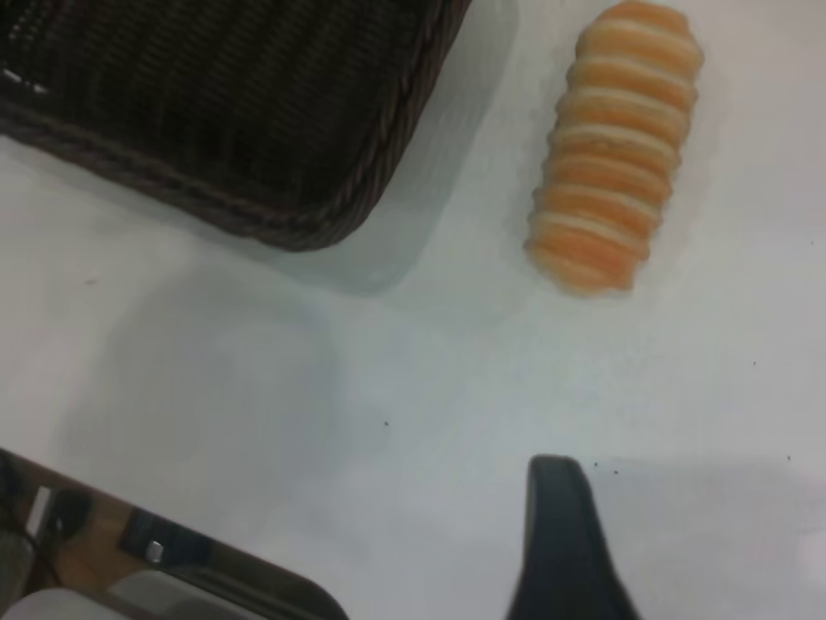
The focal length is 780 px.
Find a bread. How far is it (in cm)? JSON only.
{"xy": [620, 141], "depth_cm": 37.3}
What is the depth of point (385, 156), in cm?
34.1
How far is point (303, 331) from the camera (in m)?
0.426
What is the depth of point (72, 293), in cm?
45.7
